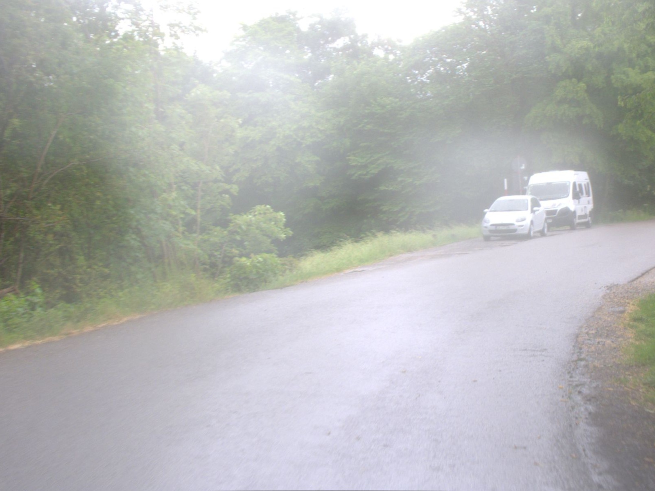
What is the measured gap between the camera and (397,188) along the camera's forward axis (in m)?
79.3

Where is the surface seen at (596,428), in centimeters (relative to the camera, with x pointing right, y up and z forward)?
(199, -135, 1039)

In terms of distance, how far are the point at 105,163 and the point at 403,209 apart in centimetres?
4957

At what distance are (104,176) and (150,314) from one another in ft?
33.7

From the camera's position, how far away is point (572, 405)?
452 inches

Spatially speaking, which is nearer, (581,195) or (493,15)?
(581,195)

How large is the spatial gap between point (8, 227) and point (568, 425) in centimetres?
1682

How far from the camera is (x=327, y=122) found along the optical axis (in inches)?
3100

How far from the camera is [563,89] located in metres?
75.1

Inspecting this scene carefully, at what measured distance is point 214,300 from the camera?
22509mm

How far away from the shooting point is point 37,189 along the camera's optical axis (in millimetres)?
26587

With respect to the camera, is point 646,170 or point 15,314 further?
point 646,170

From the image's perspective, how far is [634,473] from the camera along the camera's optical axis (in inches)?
344

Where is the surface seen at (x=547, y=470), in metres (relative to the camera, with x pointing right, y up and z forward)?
(1.36, -1.38, 8.66)

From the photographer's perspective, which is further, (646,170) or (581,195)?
(646,170)

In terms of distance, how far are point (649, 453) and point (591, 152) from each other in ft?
212

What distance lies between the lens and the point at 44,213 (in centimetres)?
2658

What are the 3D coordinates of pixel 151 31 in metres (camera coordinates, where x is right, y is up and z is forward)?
(-4.03, 4.85, 32.02)

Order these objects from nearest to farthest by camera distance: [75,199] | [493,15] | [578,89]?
1. [75,199]
2. [578,89]
3. [493,15]

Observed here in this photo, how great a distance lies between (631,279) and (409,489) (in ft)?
63.4

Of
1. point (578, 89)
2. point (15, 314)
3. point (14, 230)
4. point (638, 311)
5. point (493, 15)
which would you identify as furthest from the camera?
point (493, 15)

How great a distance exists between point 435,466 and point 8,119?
19.2 meters

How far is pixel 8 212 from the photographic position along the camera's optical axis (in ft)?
82.5
